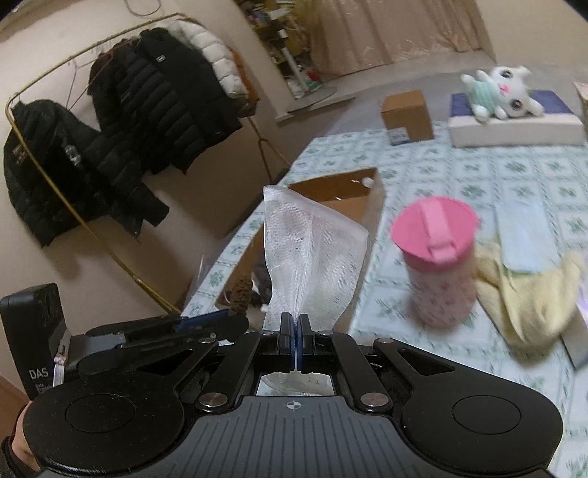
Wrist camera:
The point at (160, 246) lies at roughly 1406mm from the camera.
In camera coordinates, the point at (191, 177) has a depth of 1500mm.
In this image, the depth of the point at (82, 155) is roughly 744mm.
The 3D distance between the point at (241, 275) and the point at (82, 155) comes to 831mm.
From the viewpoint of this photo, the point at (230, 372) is 68mm away.
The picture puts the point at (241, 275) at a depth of 491mm.
